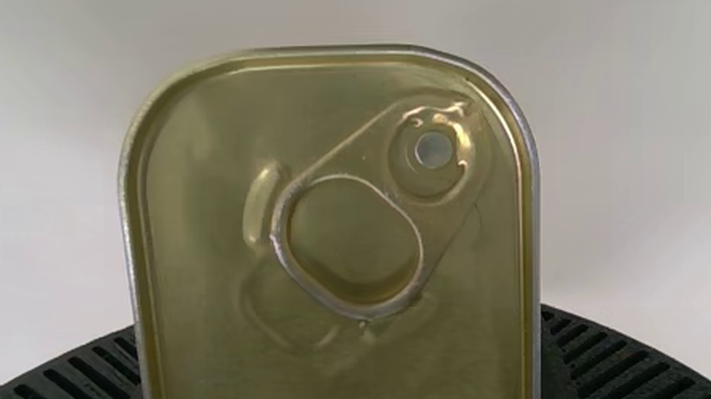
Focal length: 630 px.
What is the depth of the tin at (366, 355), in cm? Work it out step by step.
Real span ~ 5.3 cm
Edges: (140, 355), (532, 355)
Span in pixels = 532 - 140 = 392 px
Distance = focal length * real span / span in pixels = 630 * 5.3 / 392 = 8.5 cm
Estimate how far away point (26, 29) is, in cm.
19.4
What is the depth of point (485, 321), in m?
0.086
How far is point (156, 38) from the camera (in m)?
0.196
